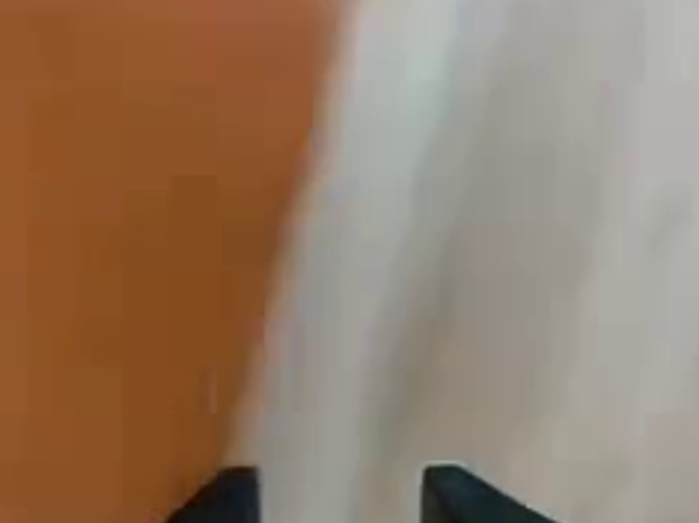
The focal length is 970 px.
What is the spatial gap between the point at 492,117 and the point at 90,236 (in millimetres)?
46

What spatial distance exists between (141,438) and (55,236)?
0.075 ft

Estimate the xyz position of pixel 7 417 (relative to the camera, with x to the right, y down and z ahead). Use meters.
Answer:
(-0.035, 0.016, 0.095)

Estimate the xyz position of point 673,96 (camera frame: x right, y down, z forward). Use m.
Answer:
(0.037, -0.019, 0.118)

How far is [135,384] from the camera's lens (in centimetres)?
9.9

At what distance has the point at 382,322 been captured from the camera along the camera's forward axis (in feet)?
0.360

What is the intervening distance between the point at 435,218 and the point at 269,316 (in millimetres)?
22

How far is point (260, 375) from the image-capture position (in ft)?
0.339

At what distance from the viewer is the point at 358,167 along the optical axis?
0.350 ft

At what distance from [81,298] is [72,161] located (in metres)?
0.014

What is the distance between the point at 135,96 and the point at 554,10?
0.154 feet

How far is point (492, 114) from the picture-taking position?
4.36 inches

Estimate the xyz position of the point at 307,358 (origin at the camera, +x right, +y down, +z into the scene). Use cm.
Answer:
(-0.5, 1.1, 10.5)

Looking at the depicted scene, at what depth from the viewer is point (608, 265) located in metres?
0.121

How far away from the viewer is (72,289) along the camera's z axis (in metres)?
0.097

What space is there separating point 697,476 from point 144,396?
7.3 centimetres

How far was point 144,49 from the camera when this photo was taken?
0.323 feet

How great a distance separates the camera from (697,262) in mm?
125
